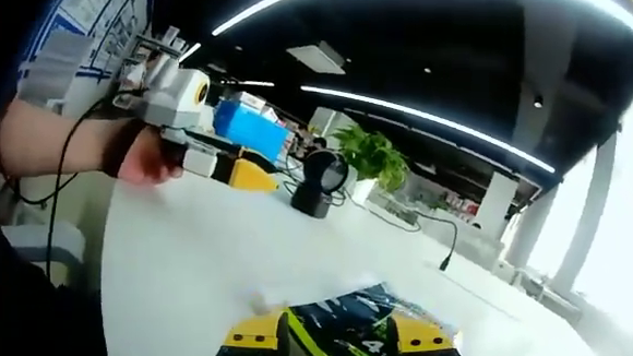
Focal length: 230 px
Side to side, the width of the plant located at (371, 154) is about 17.9 cm.
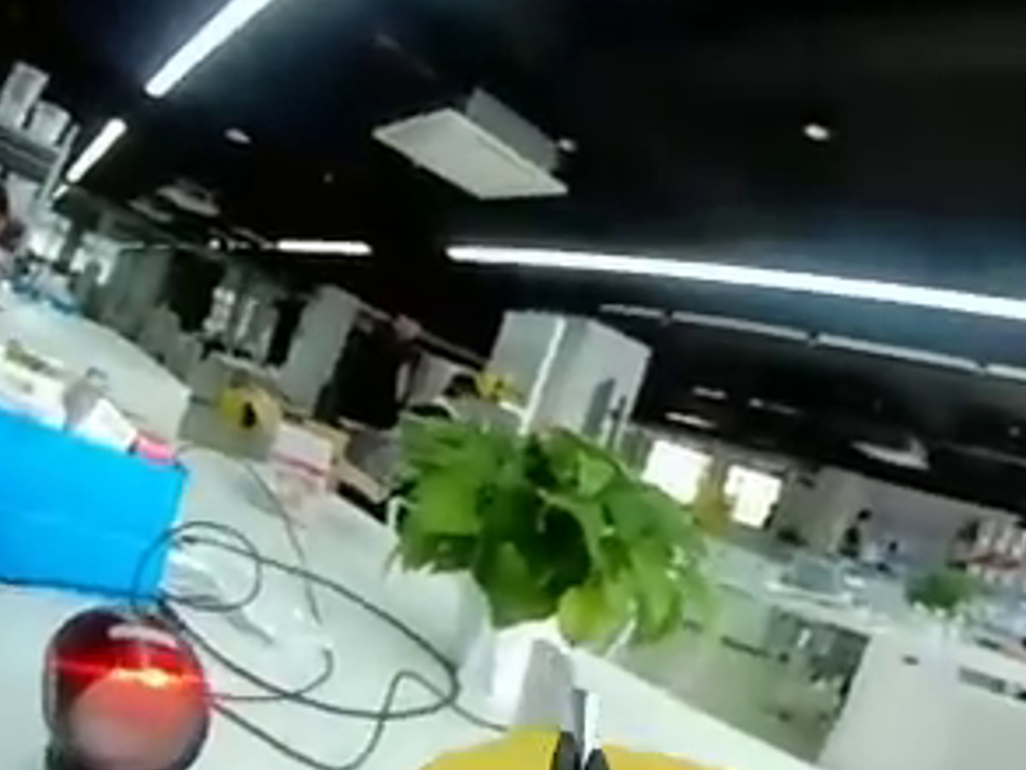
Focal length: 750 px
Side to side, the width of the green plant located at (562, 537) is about 19.2 cm.
